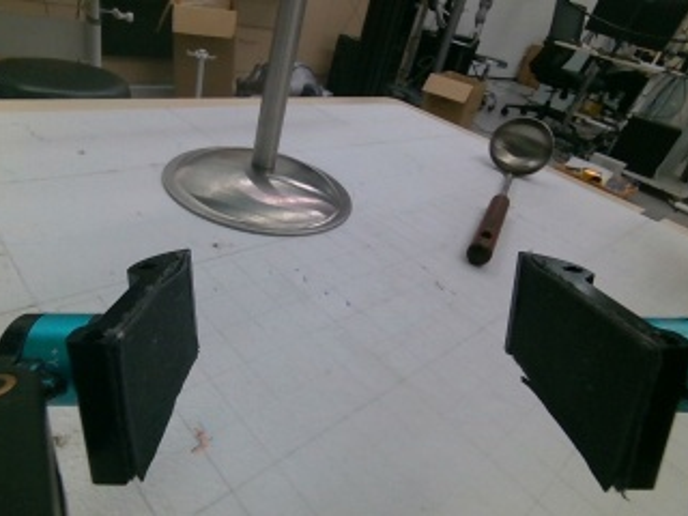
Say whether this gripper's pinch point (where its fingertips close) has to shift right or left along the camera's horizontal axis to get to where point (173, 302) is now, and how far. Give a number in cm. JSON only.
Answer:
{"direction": "left", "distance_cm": 3.2}

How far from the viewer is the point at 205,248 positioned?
27.9 centimetres

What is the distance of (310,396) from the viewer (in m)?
0.207

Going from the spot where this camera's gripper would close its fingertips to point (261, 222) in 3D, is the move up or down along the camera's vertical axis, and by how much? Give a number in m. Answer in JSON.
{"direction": "up", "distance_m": 0.032}

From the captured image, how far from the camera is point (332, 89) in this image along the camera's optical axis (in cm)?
310.5

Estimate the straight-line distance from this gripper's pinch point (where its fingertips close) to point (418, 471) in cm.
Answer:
11.3

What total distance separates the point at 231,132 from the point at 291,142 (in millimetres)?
61

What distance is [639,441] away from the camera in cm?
7.1

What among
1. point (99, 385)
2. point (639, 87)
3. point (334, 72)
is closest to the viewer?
point (99, 385)

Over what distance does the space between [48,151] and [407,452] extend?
1.065ft

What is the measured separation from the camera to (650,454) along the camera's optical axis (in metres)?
0.072

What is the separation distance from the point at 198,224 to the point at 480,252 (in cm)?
20.0

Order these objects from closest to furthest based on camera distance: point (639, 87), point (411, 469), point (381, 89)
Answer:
point (411, 469)
point (381, 89)
point (639, 87)

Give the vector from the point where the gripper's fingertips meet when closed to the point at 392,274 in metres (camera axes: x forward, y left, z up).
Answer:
(0.197, -0.031, -0.003)

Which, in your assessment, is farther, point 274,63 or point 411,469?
point 274,63

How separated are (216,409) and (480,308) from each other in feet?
0.596

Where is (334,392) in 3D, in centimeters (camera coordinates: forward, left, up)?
(21.2, 0.5, -6.1)

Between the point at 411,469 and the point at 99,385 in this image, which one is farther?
the point at 411,469

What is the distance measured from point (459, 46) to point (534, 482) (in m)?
3.790

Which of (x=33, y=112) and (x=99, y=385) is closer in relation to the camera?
(x=99, y=385)

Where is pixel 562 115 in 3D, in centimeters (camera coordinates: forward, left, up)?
(364.4, -163.7, 108.1)

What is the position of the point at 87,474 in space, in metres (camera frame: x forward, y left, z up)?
(0.152, 0.088, -0.074)

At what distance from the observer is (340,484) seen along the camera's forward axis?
17.5 cm

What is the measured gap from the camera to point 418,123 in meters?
0.667

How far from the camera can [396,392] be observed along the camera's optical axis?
223mm

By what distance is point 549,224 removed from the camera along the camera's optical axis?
45.9 centimetres

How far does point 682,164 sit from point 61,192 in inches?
150.74
